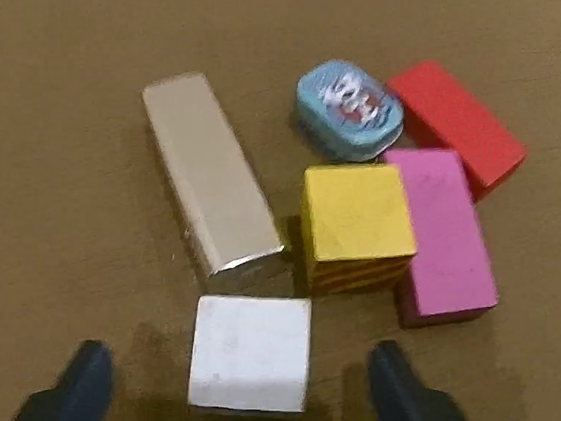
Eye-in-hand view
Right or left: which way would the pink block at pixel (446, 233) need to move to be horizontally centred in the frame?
left
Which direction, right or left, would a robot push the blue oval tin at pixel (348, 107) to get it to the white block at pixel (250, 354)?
left
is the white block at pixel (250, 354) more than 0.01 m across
yes
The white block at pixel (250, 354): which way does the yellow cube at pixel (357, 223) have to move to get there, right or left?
left
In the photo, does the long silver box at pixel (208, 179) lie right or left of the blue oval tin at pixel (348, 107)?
left
